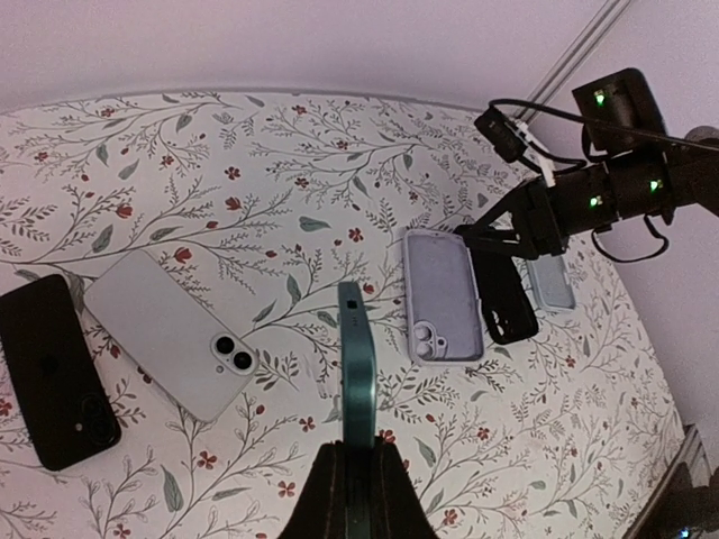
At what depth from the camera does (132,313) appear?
0.262 metres

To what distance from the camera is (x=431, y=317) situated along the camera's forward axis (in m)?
0.377

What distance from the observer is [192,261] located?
0.311 m

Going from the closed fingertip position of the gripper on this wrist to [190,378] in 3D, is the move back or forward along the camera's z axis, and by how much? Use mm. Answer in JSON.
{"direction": "forward", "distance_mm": 163}

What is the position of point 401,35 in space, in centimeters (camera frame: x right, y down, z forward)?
(6.4, -32.4, 47.5)

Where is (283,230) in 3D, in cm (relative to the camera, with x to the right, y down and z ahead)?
(-6.9, -3.2, 36.0)

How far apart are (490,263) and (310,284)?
22.1cm

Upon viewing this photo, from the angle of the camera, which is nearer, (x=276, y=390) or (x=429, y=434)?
(x=276, y=390)

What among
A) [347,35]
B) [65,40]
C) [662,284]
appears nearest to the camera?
[65,40]

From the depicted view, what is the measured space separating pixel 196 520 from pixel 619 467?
19.38 inches

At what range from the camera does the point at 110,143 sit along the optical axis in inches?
13.04

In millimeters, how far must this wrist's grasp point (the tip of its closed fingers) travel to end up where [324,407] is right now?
211

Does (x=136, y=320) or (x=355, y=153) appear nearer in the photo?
(x=136, y=320)

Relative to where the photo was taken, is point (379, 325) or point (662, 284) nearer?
point (379, 325)

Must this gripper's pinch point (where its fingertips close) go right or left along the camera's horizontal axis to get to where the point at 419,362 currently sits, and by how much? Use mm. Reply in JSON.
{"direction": "right", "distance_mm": 58}

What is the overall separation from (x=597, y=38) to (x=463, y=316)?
62.2 centimetres

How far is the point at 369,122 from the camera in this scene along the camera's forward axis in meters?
0.497

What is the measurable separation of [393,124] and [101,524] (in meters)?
0.558

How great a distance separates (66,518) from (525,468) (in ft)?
1.332

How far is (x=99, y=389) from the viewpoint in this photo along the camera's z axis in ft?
0.737

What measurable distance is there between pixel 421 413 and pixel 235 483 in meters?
0.169

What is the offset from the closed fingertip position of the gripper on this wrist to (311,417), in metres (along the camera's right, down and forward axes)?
(-0.035, 0.069, 0.191)

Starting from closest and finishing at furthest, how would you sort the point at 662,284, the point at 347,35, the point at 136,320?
the point at 136,320, the point at 347,35, the point at 662,284

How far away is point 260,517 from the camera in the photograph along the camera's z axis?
23.1 cm

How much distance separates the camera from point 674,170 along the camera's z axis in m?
0.221

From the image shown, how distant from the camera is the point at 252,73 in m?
0.447

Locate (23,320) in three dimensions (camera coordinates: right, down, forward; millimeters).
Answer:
(-259, 44, 218)
